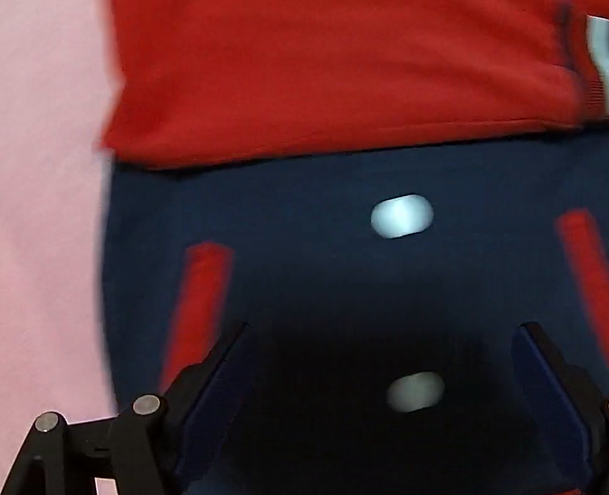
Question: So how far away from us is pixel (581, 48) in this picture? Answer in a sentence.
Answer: The depth is 5.9 inches.

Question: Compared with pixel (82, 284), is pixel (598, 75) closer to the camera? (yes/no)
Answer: yes

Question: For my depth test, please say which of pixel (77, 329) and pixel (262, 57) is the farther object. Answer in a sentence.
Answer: My answer is pixel (77, 329).

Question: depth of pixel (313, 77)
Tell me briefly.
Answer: About 6.8 inches from the camera.

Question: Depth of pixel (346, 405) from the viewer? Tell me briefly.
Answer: 6.3 inches.

